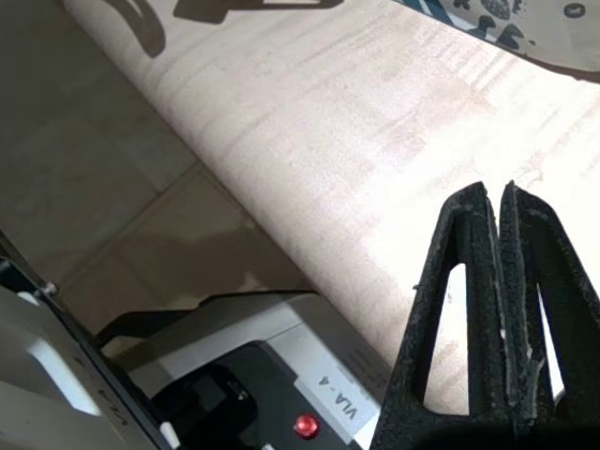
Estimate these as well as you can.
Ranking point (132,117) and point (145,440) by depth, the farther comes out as point (132,117).
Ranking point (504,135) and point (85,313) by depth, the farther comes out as point (85,313).
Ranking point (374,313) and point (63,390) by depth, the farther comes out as point (63,390).
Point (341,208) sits 367 mm from the camera.
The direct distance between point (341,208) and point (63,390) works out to 203 mm.
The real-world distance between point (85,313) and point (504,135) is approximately 1135 mm.
